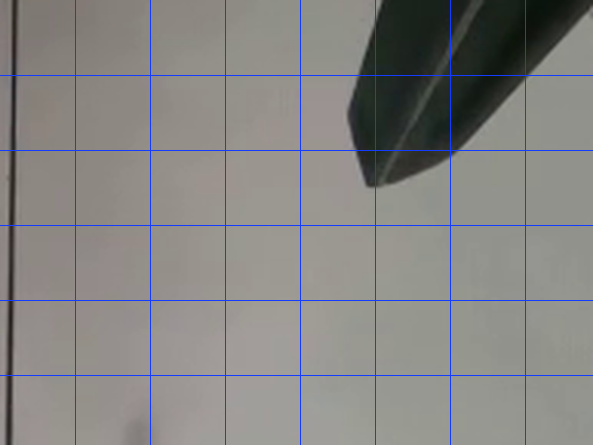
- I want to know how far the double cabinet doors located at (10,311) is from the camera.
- Around 0.451 m.
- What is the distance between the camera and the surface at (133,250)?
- Around 0.482 m.
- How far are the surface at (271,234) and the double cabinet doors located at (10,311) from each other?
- Around 0.134 m.
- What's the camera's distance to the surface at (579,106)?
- Around 0.611 m.
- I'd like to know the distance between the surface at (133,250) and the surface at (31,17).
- Around 0.174 m.
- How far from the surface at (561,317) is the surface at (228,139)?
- Around 0.178 m.
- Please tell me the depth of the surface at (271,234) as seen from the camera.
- Around 0.507 m.
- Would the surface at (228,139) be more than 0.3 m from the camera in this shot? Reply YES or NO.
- YES.
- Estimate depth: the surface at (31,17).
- Around 0.567 m.
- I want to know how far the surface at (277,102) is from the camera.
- Around 0.563 m.
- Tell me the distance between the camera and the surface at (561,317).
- Around 0.516 m.
